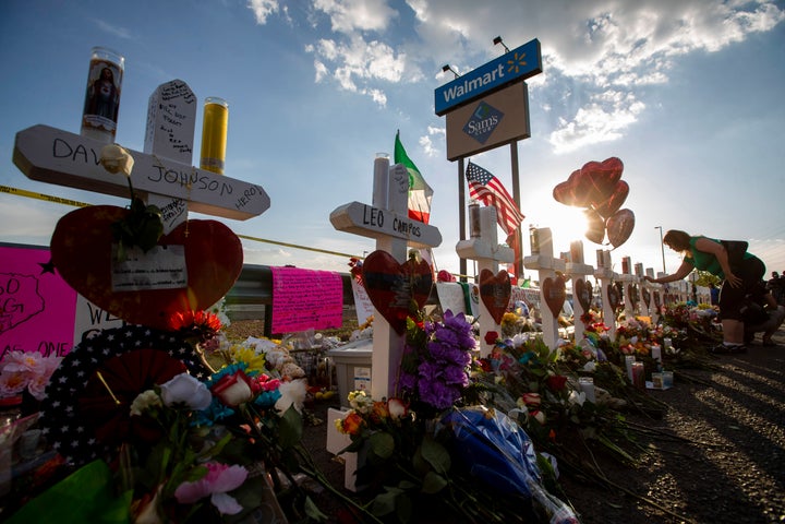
From the look of it, the person in green shirt is 323 centimeters from the camera.
Between the person in green shirt at (720, 269) and the yellow candle in jar at (214, 134), the distance is 377 centimeters.
The camera is separated from the yellow candle in jar by 107 centimeters.
The real-world distance between pixel (216, 143) and pixel (122, 436) is approximately 72 centimeters.
From the viewpoint of this photo, pixel (212, 117) is 107 centimeters away.
Going straight from pixel (261, 276) to pixel (212, 117) covers 112 centimeters.
The camera's distance to pixel (216, 143) comes out to 107 centimeters.
